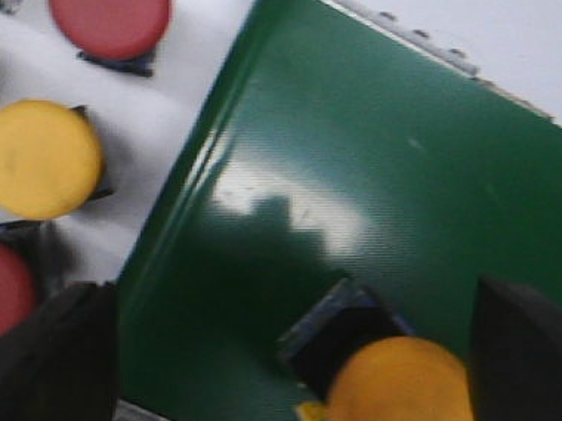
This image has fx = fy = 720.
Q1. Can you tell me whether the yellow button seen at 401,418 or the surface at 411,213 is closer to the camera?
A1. yellow button seen at 401,418

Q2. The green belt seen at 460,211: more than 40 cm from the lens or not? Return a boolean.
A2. False

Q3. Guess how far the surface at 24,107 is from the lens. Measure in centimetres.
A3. 22.8

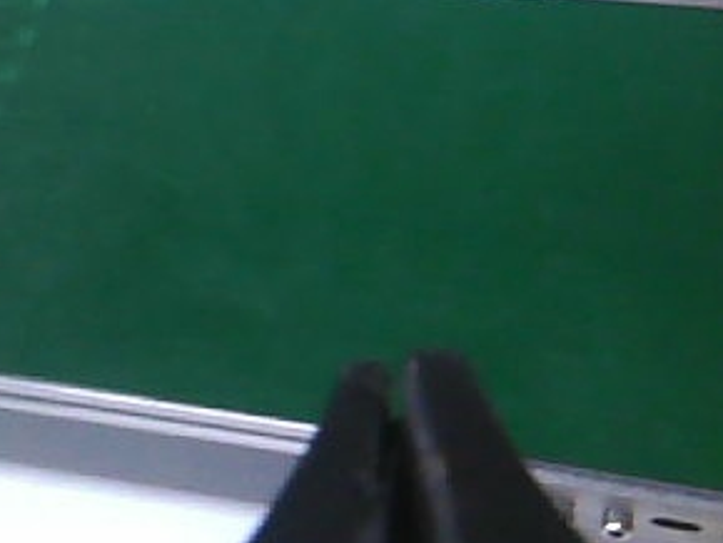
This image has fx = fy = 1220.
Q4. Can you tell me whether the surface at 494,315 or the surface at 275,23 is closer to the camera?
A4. surface at 494,315

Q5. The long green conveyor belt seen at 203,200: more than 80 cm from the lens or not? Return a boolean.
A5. False

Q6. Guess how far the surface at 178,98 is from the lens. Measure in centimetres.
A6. 36.5

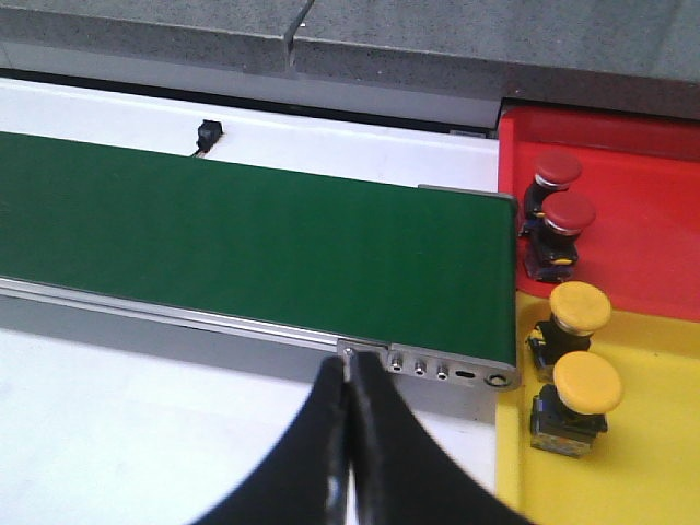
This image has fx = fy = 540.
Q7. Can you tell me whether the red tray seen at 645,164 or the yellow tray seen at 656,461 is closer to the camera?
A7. yellow tray

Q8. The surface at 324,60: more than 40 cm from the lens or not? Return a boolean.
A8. True

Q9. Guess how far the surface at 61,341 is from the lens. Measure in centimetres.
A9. 42.0

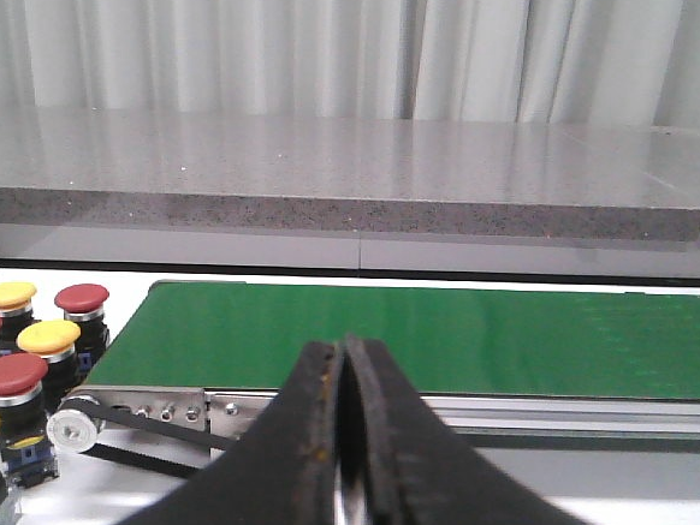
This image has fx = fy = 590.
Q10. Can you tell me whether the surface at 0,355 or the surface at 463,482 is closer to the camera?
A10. surface at 463,482

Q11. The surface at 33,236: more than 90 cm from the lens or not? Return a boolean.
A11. False

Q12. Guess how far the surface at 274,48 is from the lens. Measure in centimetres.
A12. 108.9

